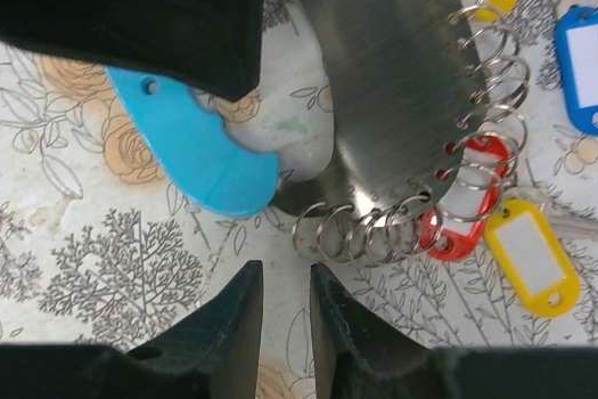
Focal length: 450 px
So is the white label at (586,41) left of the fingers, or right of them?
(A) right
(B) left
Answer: (A) right
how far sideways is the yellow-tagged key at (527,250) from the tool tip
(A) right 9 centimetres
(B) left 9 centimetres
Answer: (A) right 9 centimetres
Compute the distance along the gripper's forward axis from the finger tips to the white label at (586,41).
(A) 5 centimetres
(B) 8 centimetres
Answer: (B) 8 centimetres
